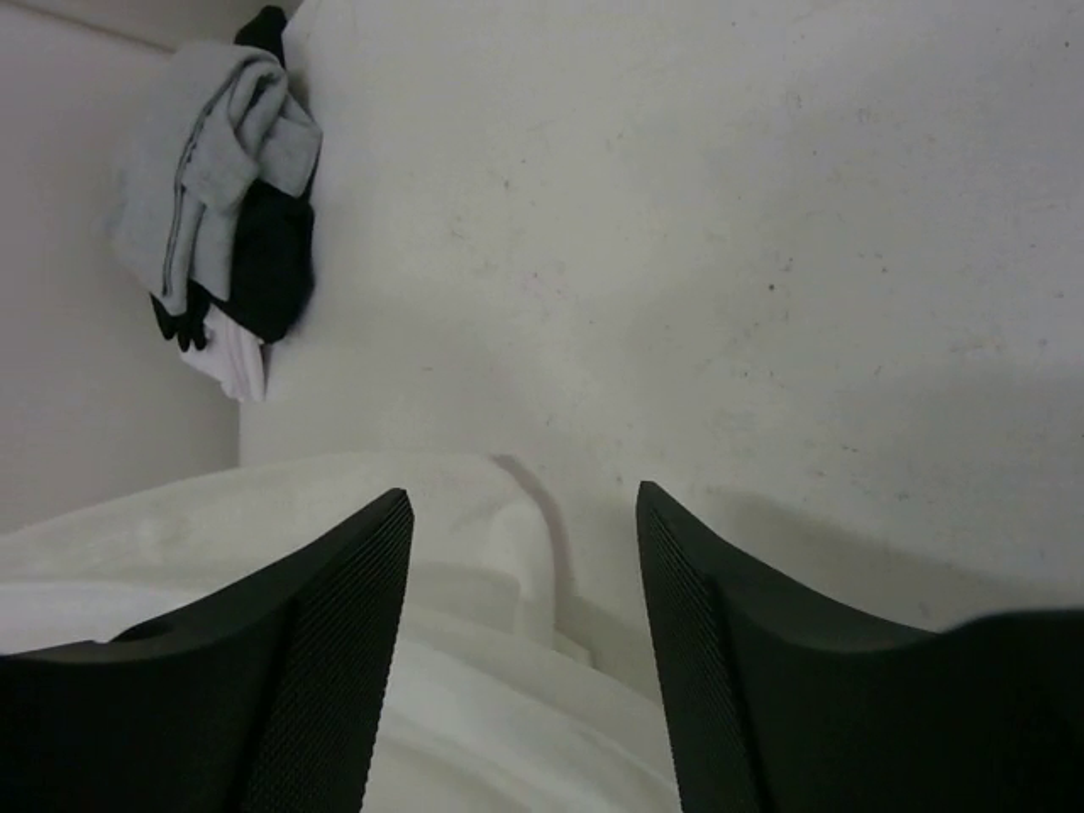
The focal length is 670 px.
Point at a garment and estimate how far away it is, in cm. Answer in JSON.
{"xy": [224, 126], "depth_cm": 43.5}
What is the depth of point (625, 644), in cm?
21.0
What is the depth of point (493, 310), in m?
0.271
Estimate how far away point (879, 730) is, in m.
0.048
